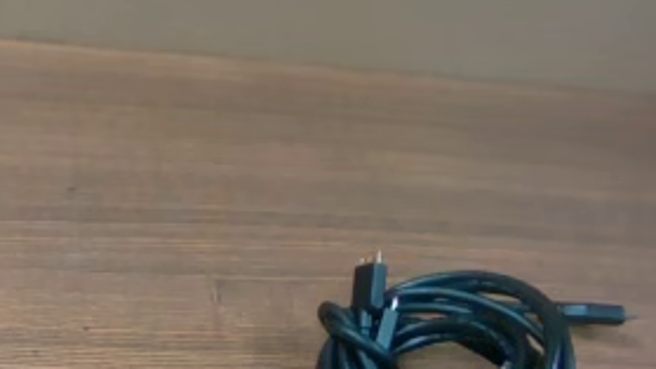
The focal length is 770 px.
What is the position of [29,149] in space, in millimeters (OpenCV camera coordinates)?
(-181, -21, 440)

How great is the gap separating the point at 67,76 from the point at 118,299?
0.24m

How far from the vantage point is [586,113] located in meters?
0.67

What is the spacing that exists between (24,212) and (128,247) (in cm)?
6.1

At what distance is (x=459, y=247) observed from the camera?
462 millimetres

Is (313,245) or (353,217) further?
(353,217)

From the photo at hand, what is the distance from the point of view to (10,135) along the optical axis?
17.63 inches

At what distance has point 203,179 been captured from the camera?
458mm

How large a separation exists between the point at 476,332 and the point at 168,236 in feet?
0.52

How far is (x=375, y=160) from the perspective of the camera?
0.53 meters

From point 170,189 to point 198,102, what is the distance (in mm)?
116

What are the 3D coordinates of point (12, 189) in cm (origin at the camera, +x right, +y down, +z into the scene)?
(-17.6, 0.3, 40.4)

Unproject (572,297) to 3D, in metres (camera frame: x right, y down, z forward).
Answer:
(0.127, 0.060, 0.446)

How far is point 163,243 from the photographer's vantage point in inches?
15.68

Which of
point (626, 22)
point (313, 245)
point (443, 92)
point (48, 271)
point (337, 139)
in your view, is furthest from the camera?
point (626, 22)

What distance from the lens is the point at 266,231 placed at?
429mm

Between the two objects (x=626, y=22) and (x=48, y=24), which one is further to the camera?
(x=626, y=22)

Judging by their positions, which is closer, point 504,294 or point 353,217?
point 504,294

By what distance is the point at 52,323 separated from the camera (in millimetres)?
329

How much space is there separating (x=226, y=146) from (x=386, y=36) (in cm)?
21.4

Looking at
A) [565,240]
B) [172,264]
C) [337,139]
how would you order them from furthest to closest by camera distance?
[337,139] → [565,240] → [172,264]

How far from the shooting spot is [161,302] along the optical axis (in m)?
0.36

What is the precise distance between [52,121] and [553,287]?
31.4 centimetres
